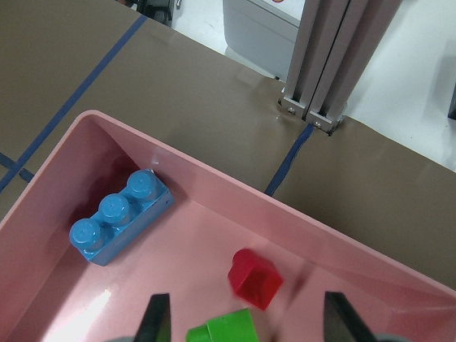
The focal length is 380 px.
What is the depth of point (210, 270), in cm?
35.7
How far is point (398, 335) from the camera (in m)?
0.311
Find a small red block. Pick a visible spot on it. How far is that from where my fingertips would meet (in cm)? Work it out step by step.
Where the fingertips would meet: at (246, 312), depth: about 16.0 cm
Small red block: at (255, 280), depth: about 33.5 cm
Forward = object depth - fingertip depth = 33.5 - 16.0 = 17.5 cm
Right of the fingertips: about 2.1 cm
Down from the fingertips: about 3.5 cm
Straight-line distance = sqrt(forward^2 + right^2 + down^2) = sqrt(17.5^2 + 2.1^2 + 3.5^2) = 18.0 cm
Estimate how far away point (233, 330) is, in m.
0.306
